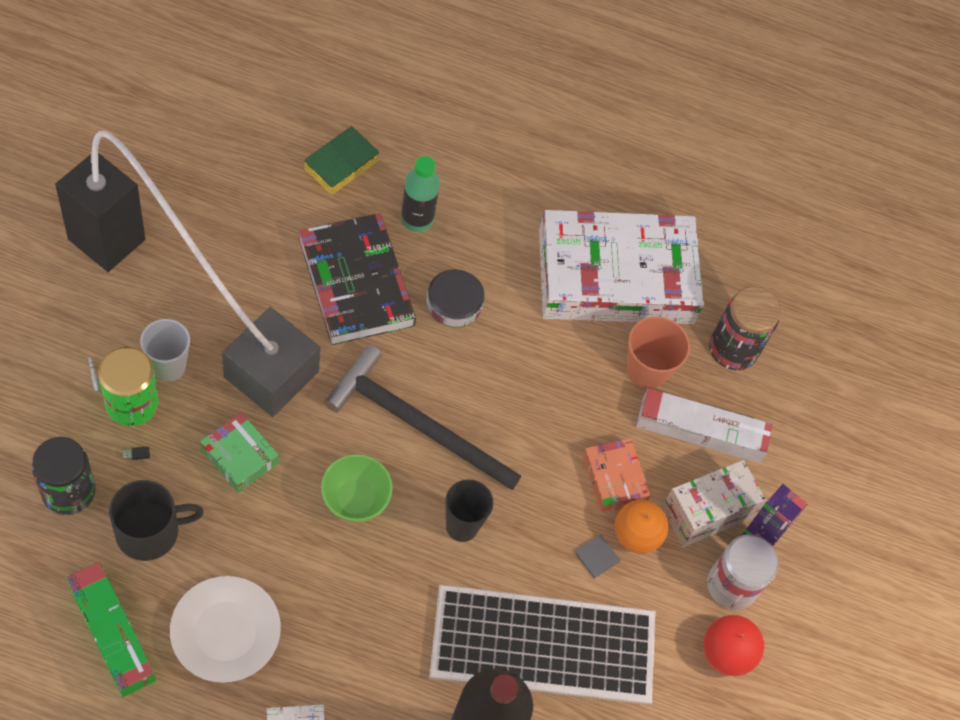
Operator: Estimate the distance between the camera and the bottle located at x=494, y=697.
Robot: About 6 ft.
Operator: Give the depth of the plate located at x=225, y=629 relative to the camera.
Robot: About 7 ft.
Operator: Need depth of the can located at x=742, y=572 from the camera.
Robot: About 7 ft.
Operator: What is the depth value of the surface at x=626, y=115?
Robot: About 8 ft.
